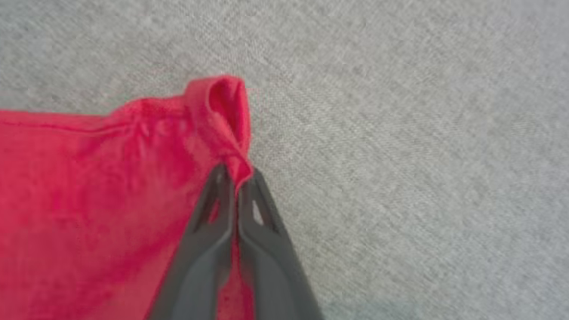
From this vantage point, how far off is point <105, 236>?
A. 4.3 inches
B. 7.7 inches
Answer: A. 4.3 inches
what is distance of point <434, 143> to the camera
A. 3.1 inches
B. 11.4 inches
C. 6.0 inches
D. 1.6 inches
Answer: C. 6.0 inches
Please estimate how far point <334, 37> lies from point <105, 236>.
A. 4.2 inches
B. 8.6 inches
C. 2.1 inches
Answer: A. 4.2 inches
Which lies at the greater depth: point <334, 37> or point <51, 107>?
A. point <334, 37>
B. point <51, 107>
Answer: A. point <334, 37>
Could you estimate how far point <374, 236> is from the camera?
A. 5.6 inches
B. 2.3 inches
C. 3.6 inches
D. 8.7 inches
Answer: A. 5.6 inches
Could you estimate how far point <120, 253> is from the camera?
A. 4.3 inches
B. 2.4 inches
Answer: A. 4.3 inches
